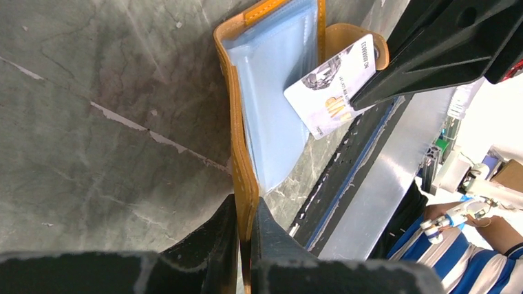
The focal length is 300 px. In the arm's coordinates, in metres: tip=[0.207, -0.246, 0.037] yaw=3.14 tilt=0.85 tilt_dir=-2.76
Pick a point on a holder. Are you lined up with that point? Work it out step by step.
Holder: pixel (267, 103)
Going straight down, the gripper lands at: (207, 175)
Error right in the picture ≈ 0.035 m
Error up in the picture ≈ 0.036 m
Picture right, in the arm's axes = (cos(yaw), sin(yaw)) = (cos(3.14), sin(3.14)) = (-1.000, 0.002)
Picture up, in the arm's axes = (-sin(yaw), cos(yaw)) = (-0.002, -1.000)
Move = error right · picture right + error up · picture up = 0.035 · (-1.000, 0.002) + 0.036 · (-0.002, -1.000) = (-0.035, -0.036) m
New position = tip + move = (0.207, -0.246) + (-0.035, -0.036) = (0.172, -0.282) m
Length of the move = √((-0.035)² + (-0.036)²) = 0.050 m
Lined up (within 0.02 m)? 0.050 ≥ 0.02, so no
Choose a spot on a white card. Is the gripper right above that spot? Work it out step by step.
White card: pixel (327, 88)
Going straight down, the gripper lands at: (207, 175)
Error right in the picture ≈ 0.077 m
Error up in the picture ≈ 0.036 m
Picture right, in the arm's axes = (cos(yaw), sin(yaw)) = (cos(3.14), sin(3.14)) = (-1.000, 0.002)
Picture up, in the arm's axes = (-sin(yaw), cos(yaw)) = (-0.002, -1.000)
Move = error right · picture right + error up · picture up = 0.077 · (-1.000, 0.002) + 0.036 · (-0.002, -1.000) = (-0.077, -0.036) m
New position = tip + move = (0.207, -0.246) + (-0.077, -0.036) = (0.130, -0.282) m
Length of the move = √((-0.077)² + (-0.036)²) = 0.085 m
Lined up (within 0.02 m)? 0.085 ≥ 0.02, so no
